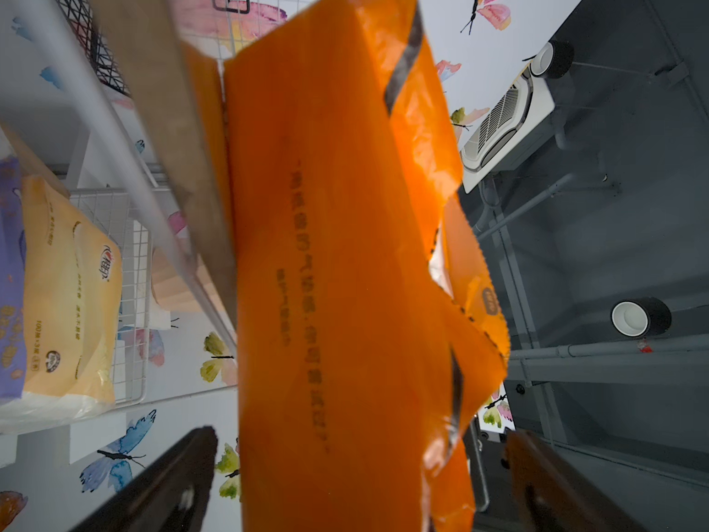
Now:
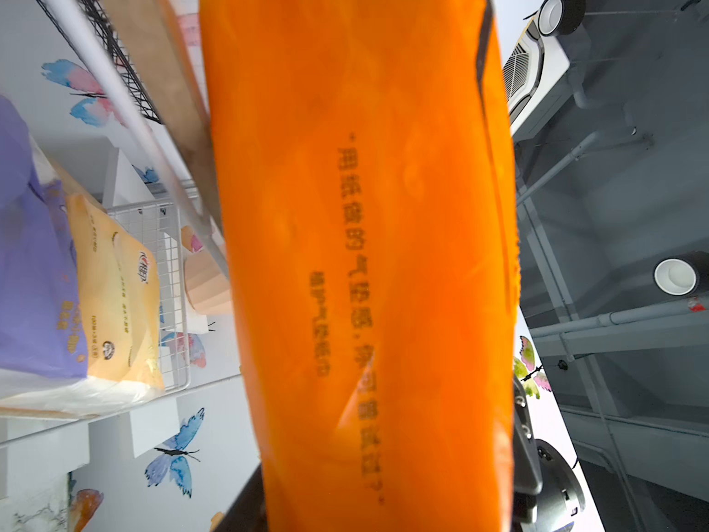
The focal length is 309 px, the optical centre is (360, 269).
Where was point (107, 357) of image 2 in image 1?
[50, 369]
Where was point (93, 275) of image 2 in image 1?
[44, 273]
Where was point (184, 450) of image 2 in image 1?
[128, 454]
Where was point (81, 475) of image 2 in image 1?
[4, 477]
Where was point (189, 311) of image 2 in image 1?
[152, 306]
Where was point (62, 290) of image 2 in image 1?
[3, 291]
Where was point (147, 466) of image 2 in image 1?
[84, 469]
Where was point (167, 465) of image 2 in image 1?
[106, 470]
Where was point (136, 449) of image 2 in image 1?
[72, 454]
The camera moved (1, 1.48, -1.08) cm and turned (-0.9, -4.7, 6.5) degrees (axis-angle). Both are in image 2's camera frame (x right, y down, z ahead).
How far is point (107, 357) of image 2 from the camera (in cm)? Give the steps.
Same point in image 1: (50, 369)
Lens distortion: small
With the camera's turn undone = (50, 369) rotated by (0.9, 4.7, -6.5) degrees = (110, 387)
Parallax in y = 387 - 357 = 30 px
Pixels from centre = 387 - 269 = 118 px
Depth = (focal length × move down - pixels from centre × move ahead) / parallax = (309 × 1.48 - 118 × (-1.08)) / 30 = (457.32 - (-127.44)) / 30 = 584.76 / 30 = 19.5 cm
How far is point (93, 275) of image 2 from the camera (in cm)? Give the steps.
Same point in image 1: (44, 273)
Lens distortion: small
With the camera's turn undone = (44, 273) rotated by (0.9, 4.7, -6.5) degrees = (94, 300)
Parallax in y = 300 - 275 = 25 px
Pixels from centre = 300 - 269 = 31 px
Depth = (focal length × move down - pixels from centre × move ahead) / parallax = (309 × 1.48 - 31 × (-1.08)) / 25 = (457.32 - (-33.48)) / 25 = 490.8 / 25 = 19.6 cm
